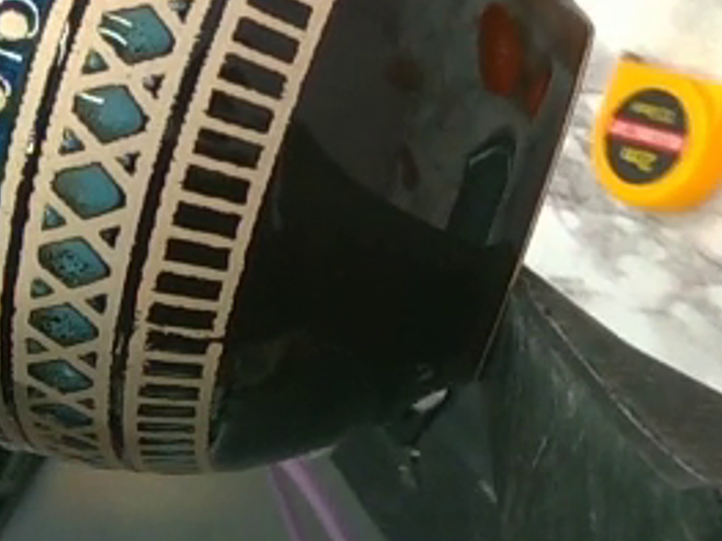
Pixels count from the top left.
which is nearer, the dark bowl at pixel (242, 70) or the spot at (665, 166) The dark bowl at pixel (242, 70)
Which has more distance from the camera: the spot at (212, 435) or the spot at (163, 119)? The spot at (212, 435)
how far apart the spot at (50, 449) and the dark bowl at pixel (242, 70)
[cm] No need to be exact. Approximately 6 cm
the spot at (347, 517) or the spot at (50, 449) nearer to camera The spot at (50, 449)
What distance is the spot at (676, 380) from the camera at in cm? No need to be exact. Approximately 10 cm
